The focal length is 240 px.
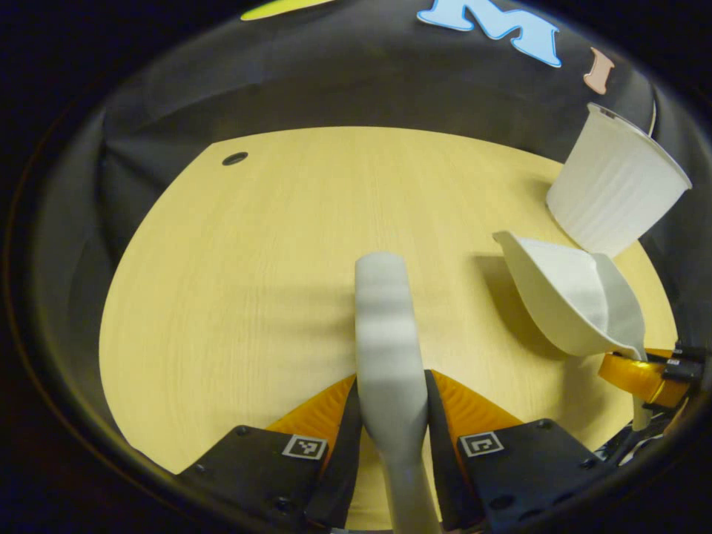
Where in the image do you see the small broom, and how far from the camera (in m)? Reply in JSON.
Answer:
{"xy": [385, 334], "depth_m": 0.126}

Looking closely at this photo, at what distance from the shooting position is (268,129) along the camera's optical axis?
1.412 feet

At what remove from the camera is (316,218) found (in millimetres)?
289

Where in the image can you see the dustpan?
(569, 297)

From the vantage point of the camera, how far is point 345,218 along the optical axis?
287 millimetres

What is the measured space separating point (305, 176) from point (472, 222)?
260 mm

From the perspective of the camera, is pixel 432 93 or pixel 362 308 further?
pixel 432 93

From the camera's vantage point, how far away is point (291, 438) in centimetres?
6.7

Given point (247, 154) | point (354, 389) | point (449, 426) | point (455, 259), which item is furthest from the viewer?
point (247, 154)

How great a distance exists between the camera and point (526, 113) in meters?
0.316

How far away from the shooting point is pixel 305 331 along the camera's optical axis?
0.710 feet

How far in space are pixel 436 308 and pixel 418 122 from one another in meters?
0.451

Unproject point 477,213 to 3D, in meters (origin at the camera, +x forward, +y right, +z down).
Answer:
(0.299, 0.171, -0.089)

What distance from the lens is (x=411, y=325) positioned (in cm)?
13.1

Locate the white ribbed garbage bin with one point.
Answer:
[613,189]

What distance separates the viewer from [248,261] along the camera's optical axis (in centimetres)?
26.9

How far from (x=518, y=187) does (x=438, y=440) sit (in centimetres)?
45.1

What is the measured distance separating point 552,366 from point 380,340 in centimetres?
21.6

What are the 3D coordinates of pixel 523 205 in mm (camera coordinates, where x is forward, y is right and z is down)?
(311, 274, -120)

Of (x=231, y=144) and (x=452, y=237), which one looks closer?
(x=452, y=237)
